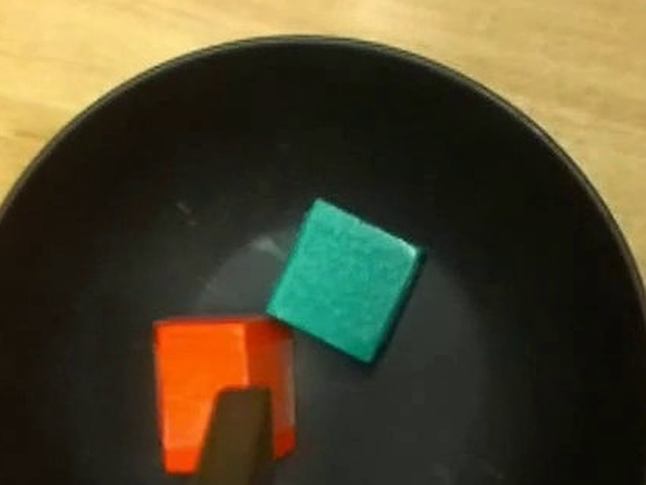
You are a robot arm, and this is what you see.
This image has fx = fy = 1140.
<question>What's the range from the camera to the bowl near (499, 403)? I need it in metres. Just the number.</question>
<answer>0.323</answer>
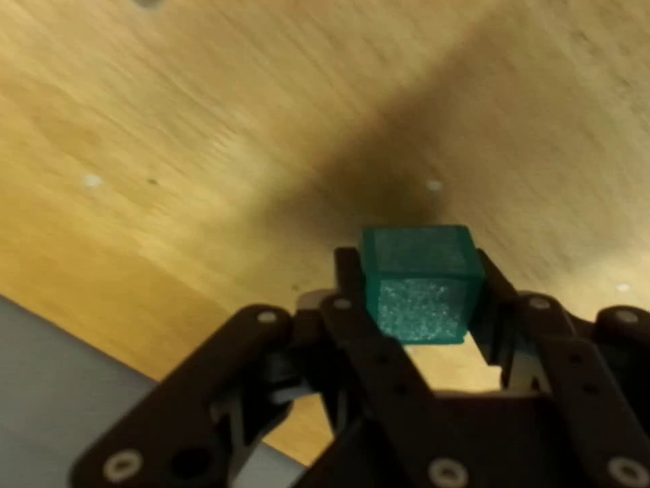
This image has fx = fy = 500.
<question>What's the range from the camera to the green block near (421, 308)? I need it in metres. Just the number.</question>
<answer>0.148</answer>
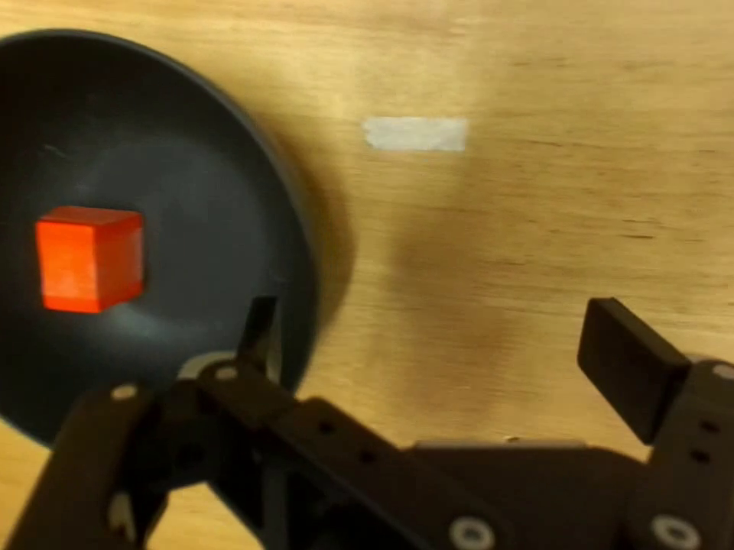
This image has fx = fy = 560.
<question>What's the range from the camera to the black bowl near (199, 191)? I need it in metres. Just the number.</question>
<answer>0.251</answer>
